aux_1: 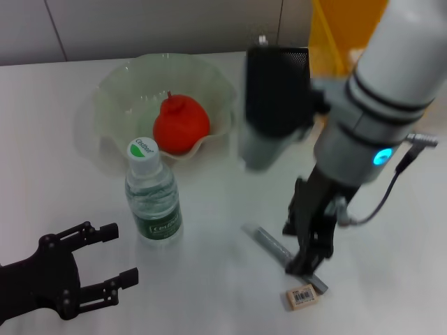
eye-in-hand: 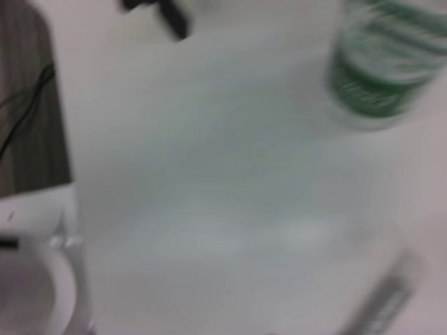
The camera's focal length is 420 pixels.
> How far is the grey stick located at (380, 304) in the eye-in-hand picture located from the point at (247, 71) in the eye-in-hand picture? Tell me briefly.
6.9 inches or so.
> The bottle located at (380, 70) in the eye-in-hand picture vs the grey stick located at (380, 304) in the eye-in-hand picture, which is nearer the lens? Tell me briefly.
The bottle, it seems.
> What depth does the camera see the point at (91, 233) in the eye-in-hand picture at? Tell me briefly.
11.4 inches or so.
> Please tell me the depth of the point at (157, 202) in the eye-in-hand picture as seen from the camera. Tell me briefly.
About 11.3 inches from the camera.
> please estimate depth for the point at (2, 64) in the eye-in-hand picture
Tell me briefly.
Close to 48.2 inches.
